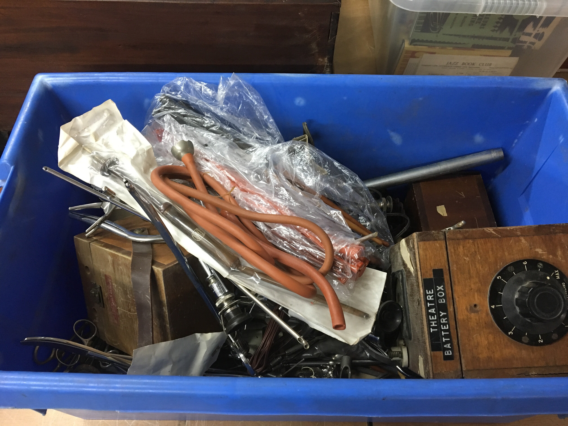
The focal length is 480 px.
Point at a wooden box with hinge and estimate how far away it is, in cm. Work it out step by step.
Location: (121, 296)
Edges: (74, 238), (220, 330)
Size in pixels = √((220 - 74)² + (330 - 238)²) = 173 px
Physical size ≈ 14.7 cm
Distance from the camera = focal length × physical size / size in pixels = 480 × 14.7 / 173 = 40.8 cm
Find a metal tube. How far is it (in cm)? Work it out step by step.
Location: (435, 169)
Edges: (366, 185), (502, 153)
Size in pixels = √((502 - 366)² + (185 - 153)²) = 140 px
Physical size ≈ 13.6 cm
Distance from the camera = focal length × physical size / size in pixels = 480 × 13.6 / 140 = 46.6 cm
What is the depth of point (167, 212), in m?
0.382
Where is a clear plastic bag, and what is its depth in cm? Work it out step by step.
Location: (268, 171)
Edges: (163, 88), (386, 265)
Size in pixels = √((386 - 163)² + (265 - 88)²) = 285 px
Physical size ≈ 25.1 cm
Distance from the camera = focal length × physical size / size in pixels = 480 × 25.1 / 285 = 42.3 cm
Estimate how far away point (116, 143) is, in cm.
40.9
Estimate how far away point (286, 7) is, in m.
0.425
